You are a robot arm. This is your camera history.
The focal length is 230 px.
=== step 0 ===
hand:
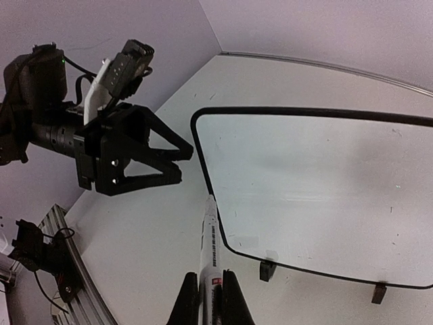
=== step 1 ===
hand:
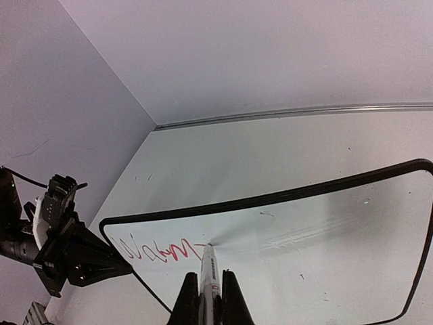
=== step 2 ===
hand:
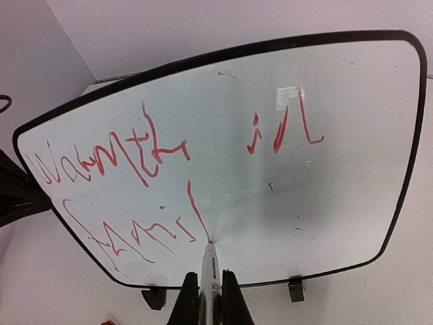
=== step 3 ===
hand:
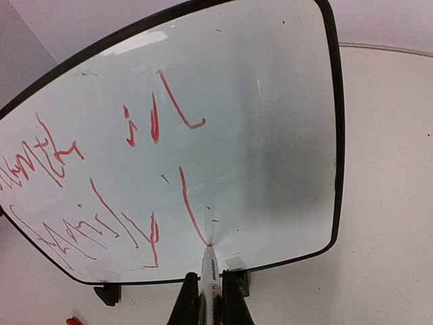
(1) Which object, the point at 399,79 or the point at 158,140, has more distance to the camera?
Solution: The point at 399,79.
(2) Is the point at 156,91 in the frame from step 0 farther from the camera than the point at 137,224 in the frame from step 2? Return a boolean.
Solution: True
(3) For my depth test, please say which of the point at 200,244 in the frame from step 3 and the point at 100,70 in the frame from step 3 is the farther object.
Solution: The point at 200,244 in the frame from step 3.
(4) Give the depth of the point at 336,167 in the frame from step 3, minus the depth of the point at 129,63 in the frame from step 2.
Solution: -48.4 cm.
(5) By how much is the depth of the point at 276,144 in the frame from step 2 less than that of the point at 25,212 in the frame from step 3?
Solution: 3.3 cm.
